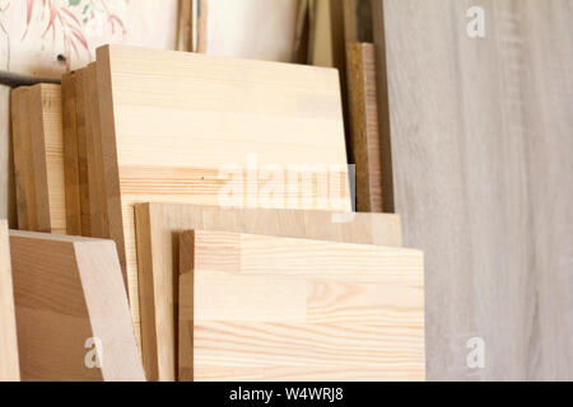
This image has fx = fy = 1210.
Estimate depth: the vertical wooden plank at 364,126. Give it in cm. 165 cm
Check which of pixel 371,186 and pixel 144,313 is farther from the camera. pixel 371,186
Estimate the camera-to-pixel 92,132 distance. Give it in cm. 147 cm
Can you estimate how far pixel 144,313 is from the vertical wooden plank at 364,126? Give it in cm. 43 cm
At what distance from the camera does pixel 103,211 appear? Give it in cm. 145 cm
